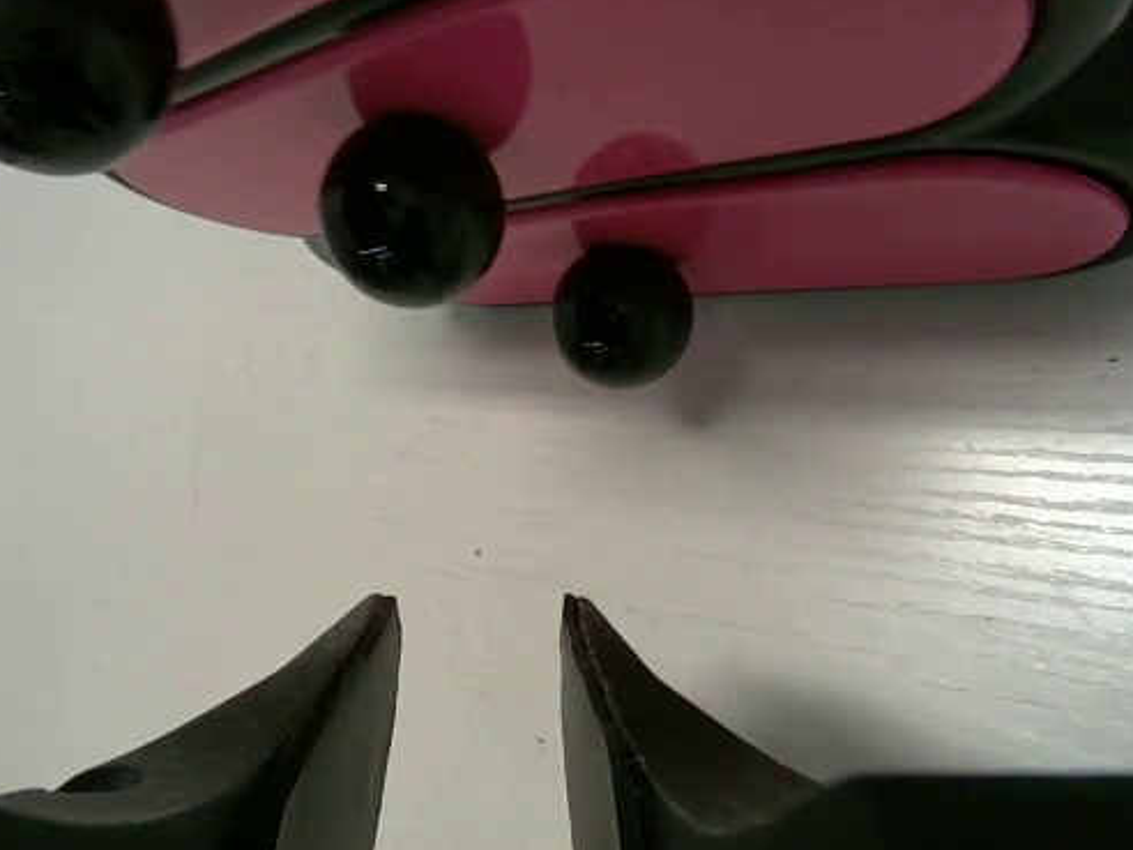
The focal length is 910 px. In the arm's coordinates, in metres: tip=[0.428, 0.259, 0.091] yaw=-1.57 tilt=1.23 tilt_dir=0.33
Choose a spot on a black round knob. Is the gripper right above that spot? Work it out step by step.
Black round knob: pixel (42, 51)
Spot straight below the gripper: (718, 647)
Offset right in the picture ≈ 0.012 m, ignoring height (the point only appears left of the landing spot because of the viewpoint)
Offset up in the picture ≈ 0.054 m
Picture right, in the arm's axes = (cos(yaw), sin(yaw)) = (cos(-1.57), sin(-1.57)) = (0.001, -1.000)
Picture up, in the arm's axes = (-sin(yaw), cos(yaw)) = (1.000, 0.001)
Move = offset right × picture right + offset up × picture up = 0.012 × (0.001, -1.000) + 0.054 × (1.000, 0.001) = (0.054, -0.012) m
New position = tip + move = (0.428, 0.259) + (0.054, -0.012) = (0.482, 0.247) m
Distance to move = √(0.054² + (-0.012)²) = 0.055 m
Lined up (within 0.02 m)? 0.055 ≥ 0.02, so no
